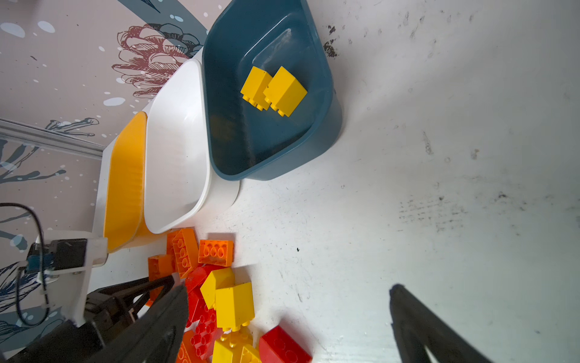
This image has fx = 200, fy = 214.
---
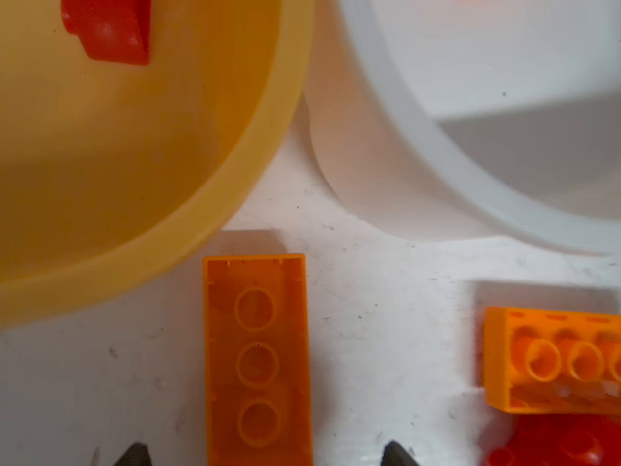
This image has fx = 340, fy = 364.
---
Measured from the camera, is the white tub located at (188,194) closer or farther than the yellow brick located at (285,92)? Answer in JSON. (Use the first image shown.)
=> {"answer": "farther"}
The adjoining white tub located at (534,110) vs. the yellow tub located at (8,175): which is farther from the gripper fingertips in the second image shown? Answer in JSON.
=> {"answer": "adjoining white tub"}
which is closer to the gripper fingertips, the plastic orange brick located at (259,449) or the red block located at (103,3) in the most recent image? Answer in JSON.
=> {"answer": "plastic orange brick"}
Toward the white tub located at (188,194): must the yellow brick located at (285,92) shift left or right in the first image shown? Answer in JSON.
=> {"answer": "left"}
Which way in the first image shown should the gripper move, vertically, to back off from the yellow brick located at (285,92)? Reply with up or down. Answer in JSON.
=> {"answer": "down"}
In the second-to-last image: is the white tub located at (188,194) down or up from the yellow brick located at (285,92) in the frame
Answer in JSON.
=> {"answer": "down"}
